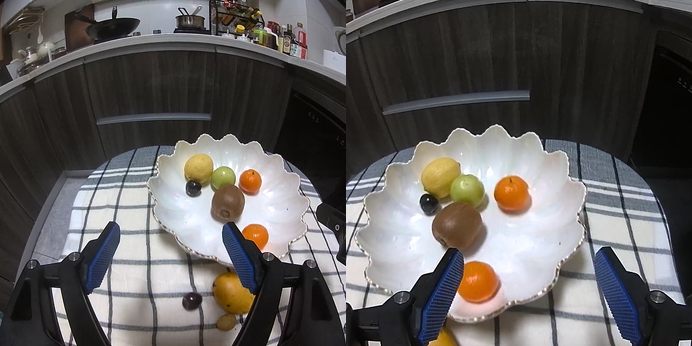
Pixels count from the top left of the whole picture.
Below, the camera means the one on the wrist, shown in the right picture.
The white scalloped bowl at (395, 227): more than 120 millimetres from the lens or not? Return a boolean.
true

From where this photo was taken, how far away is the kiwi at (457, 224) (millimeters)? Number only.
248

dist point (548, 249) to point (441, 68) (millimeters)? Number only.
688

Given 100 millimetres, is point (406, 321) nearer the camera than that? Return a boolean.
true

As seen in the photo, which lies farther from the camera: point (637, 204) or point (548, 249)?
point (637, 204)

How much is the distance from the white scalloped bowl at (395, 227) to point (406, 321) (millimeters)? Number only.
260

